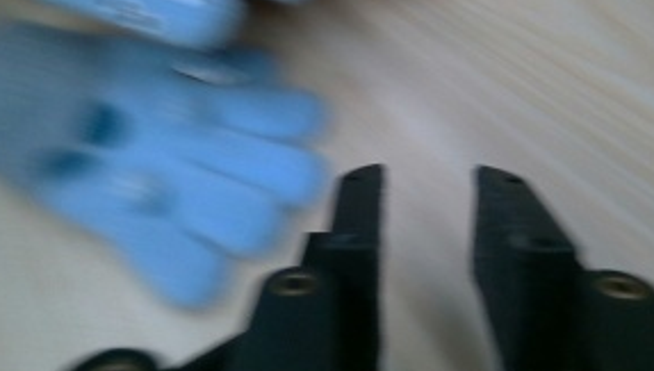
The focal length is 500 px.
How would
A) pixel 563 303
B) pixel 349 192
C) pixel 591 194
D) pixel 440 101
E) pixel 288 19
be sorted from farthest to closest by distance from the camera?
pixel 288 19
pixel 440 101
pixel 591 194
pixel 349 192
pixel 563 303

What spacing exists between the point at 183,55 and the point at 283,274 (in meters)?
0.12

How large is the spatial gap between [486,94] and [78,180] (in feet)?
0.42

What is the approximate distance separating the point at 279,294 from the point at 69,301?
105 millimetres

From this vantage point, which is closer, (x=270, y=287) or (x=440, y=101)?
(x=270, y=287)

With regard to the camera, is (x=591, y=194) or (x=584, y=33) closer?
(x=591, y=194)

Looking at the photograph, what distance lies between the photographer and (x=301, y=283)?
73mm

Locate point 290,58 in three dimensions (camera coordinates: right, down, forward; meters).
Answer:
(-0.013, -0.046, 0.178)

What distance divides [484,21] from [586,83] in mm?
42

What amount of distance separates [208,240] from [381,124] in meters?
0.06

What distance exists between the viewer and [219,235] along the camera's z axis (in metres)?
0.14

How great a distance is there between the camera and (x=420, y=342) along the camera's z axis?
12.5cm

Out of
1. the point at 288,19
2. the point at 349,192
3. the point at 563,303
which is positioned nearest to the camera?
the point at 563,303

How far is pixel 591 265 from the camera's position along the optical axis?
125 millimetres

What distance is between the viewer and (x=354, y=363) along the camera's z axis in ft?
0.26

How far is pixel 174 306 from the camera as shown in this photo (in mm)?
143

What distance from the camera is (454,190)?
0.14m

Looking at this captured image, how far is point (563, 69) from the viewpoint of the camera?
155 millimetres

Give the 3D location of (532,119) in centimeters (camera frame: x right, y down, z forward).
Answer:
(6.4, -2.1, 14.8)

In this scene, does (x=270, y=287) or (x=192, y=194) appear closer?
(x=270, y=287)

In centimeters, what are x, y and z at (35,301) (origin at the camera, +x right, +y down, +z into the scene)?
(-8.3, 3.3, 15.2)

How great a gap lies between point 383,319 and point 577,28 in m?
0.12

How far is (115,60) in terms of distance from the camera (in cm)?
17.8
